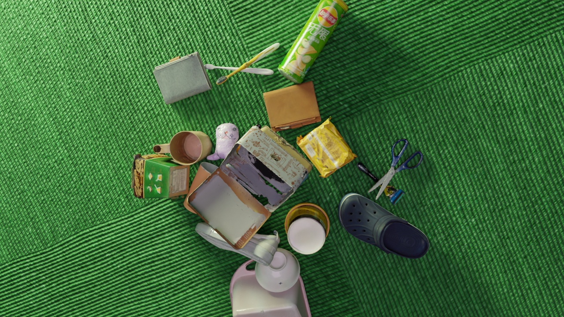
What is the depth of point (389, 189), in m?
1.025
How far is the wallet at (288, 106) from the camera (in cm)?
103.4
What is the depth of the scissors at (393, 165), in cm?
102.3
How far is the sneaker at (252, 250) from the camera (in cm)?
103.6
